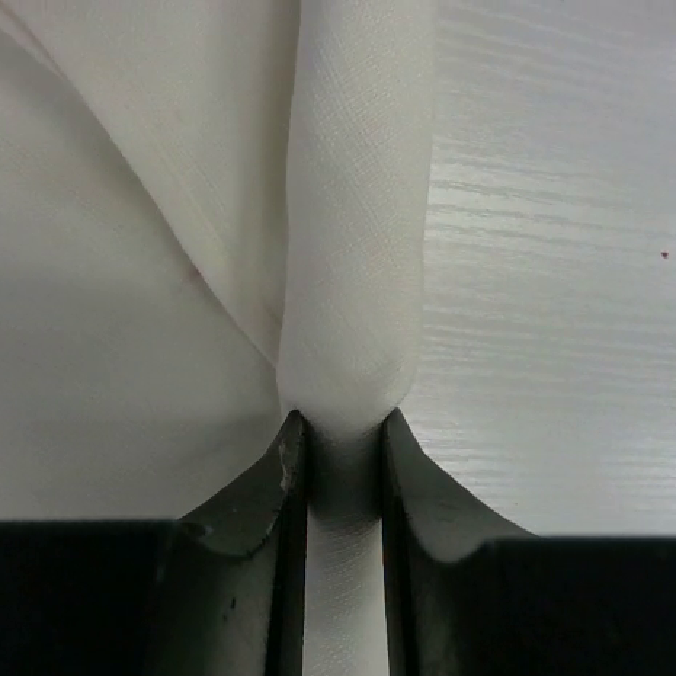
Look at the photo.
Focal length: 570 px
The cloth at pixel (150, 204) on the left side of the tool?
yes
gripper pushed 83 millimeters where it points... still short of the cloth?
no
